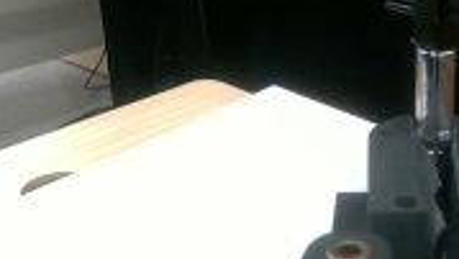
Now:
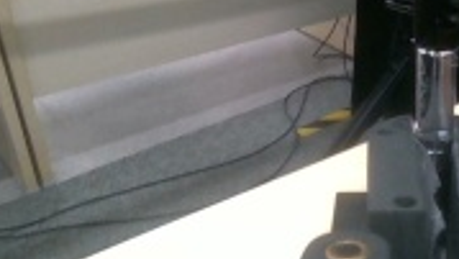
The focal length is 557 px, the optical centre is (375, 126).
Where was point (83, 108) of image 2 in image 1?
out of view
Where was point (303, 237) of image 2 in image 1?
out of view
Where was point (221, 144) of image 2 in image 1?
out of view
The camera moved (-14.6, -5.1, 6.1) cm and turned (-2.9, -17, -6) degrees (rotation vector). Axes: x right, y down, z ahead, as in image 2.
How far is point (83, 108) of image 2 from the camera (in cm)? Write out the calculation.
In image 1: out of view, so can't triangulate
Estimated depth ≈ 149.8 cm
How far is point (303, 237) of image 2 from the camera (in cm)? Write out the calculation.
In image 1: out of view, so can't triangulate
Estimated depth ≈ 37.9 cm
